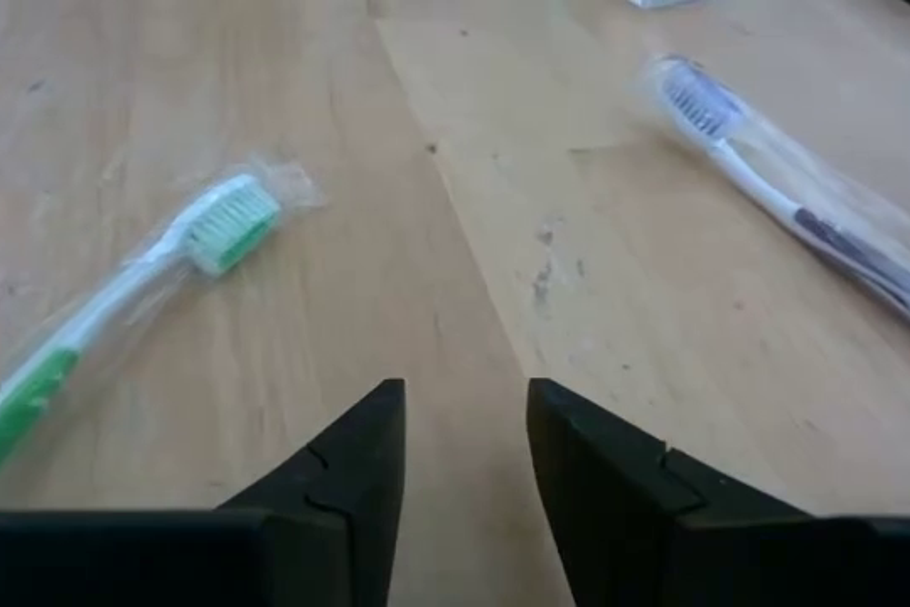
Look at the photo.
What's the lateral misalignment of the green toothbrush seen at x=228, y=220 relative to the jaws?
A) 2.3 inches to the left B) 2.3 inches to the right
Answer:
A
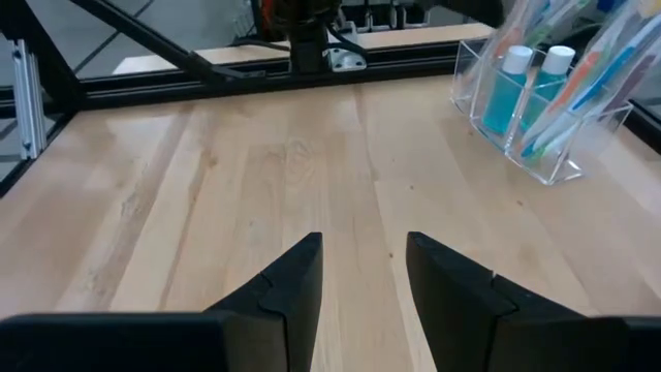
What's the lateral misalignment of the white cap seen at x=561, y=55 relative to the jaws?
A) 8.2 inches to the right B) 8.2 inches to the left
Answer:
A
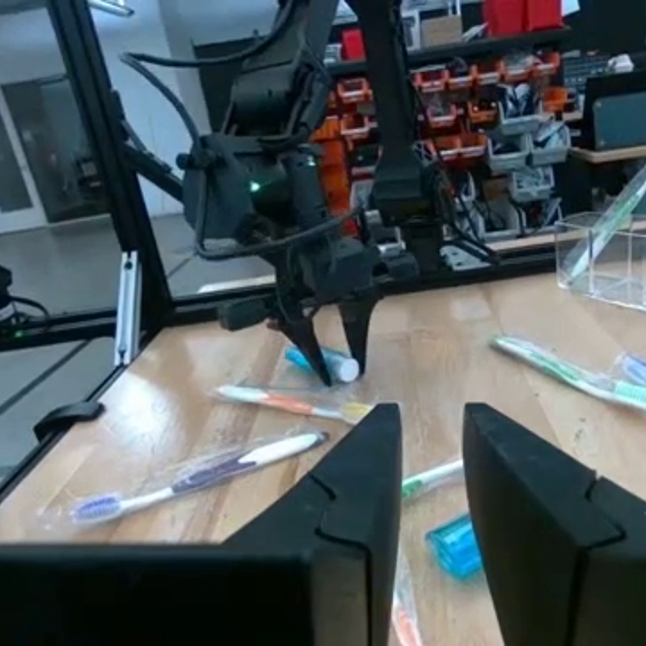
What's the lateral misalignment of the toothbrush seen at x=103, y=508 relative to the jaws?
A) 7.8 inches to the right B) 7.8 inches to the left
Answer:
B
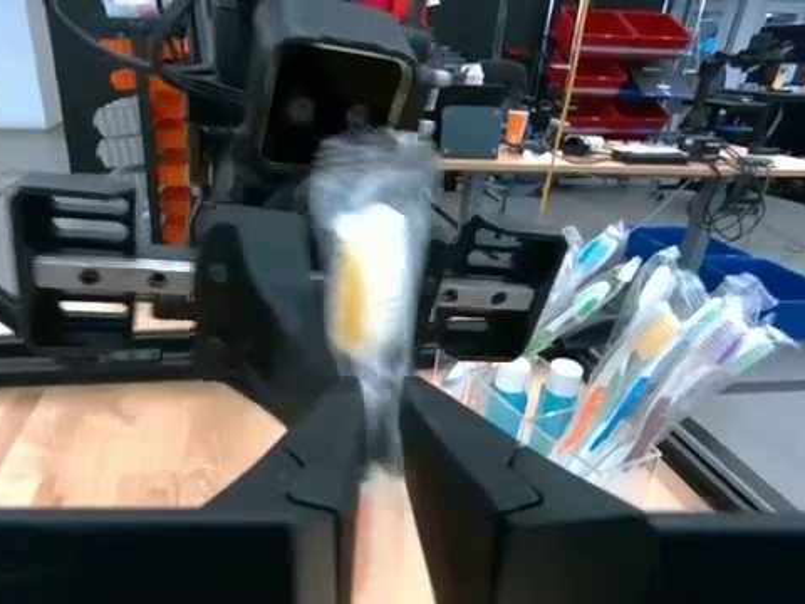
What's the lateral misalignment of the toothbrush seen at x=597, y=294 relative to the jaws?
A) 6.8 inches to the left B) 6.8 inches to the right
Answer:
B
